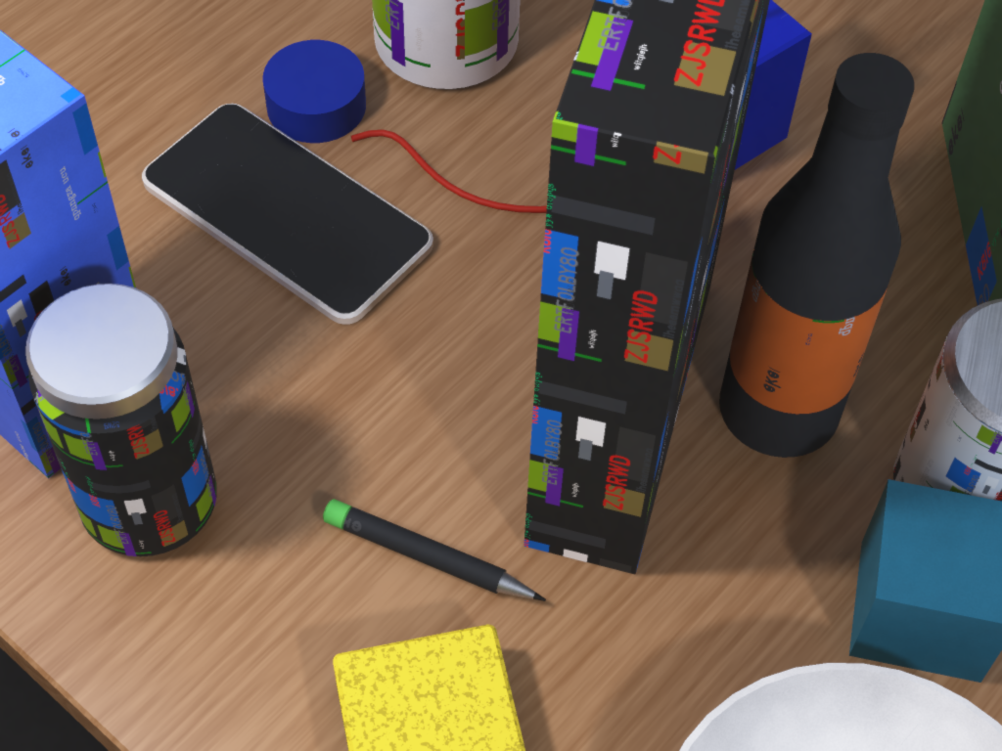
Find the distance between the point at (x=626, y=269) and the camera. around 23.7 in
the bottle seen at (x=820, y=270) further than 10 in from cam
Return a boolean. true
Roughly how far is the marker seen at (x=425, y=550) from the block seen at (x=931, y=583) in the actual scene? around 8.9 in
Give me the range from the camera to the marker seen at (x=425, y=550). around 30.8 in
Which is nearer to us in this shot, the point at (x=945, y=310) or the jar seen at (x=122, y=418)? the jar seen at (x=122, y=418)
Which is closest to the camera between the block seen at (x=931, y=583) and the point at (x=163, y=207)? the block seen at (x=931, y=583)
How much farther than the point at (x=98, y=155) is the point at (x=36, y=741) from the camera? around 36.9 in
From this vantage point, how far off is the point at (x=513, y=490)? around 32.0 in
